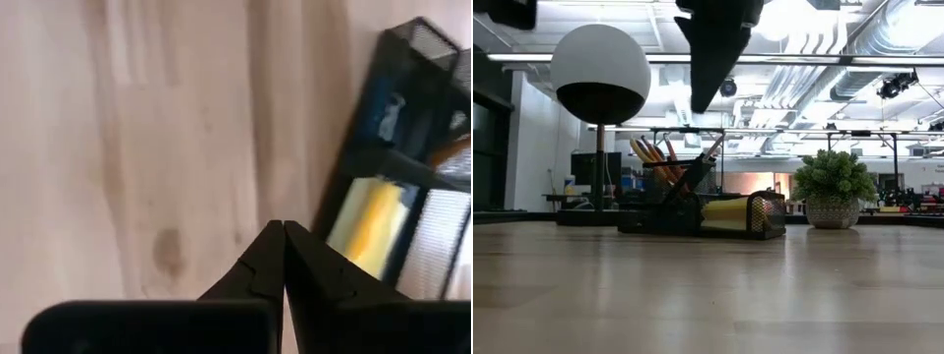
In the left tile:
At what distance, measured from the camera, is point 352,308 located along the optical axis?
51mm

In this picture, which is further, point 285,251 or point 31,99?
point 31,99

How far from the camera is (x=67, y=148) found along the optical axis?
0.625 feet

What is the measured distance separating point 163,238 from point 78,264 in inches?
2.03

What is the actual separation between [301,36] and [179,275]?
191 millimetres

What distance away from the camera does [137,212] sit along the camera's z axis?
20.7 cm

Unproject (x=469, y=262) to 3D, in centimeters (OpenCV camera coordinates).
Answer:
(24.5, 8.9, 31.4)

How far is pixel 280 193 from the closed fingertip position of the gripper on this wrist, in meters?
0.13

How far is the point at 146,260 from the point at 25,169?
0.286 ft

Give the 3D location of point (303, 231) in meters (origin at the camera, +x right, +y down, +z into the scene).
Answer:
(0.021, 0.017, 0.096)

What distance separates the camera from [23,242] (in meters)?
0.19

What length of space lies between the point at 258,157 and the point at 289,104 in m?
0.05

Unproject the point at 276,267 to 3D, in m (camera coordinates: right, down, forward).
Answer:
(0.009, 0.020, 0.071)

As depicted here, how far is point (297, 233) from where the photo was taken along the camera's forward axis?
93 millimetres

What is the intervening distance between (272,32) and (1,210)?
0.20 meters

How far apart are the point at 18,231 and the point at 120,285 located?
65 millimetres

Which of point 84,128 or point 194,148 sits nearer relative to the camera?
point 84,128

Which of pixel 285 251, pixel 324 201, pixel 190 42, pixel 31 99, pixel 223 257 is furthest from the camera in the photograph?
pixel 324 201

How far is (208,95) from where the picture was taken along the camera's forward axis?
214 mm

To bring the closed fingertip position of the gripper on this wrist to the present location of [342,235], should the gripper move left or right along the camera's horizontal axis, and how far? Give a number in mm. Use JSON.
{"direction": "right", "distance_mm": 68}

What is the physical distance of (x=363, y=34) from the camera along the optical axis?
9.74 inches

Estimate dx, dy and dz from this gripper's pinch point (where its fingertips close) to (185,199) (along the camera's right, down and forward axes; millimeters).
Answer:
(-51, -4, 107)

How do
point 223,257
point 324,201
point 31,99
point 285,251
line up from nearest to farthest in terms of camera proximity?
point 285,251 < point 31,99 < point 223,257 < point 324,201

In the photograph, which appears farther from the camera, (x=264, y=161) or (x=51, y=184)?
(x=264, y=161)

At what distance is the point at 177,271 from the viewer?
0.714ft

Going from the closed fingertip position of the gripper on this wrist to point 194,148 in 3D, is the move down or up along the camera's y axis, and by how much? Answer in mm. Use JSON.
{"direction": "up", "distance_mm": 37}

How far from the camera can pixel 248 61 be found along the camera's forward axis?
220mm
